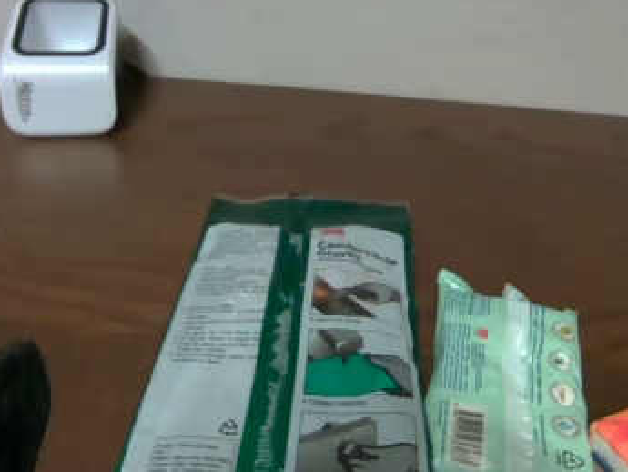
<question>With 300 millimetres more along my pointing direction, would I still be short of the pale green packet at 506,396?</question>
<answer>No</answer>
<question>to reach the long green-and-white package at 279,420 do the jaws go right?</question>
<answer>No</answer>
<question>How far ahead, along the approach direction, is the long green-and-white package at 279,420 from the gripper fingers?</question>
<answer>Approx. 12.0 centimetres</answer>
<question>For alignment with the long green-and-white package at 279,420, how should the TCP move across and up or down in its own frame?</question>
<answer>Left: 2.6 centimetres, then down: 13.6 centimetres</answer>
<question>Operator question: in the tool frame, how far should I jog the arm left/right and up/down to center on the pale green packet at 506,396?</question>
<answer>Right: 8.0 centimetres, then down: 14.1 centimetres</answer>
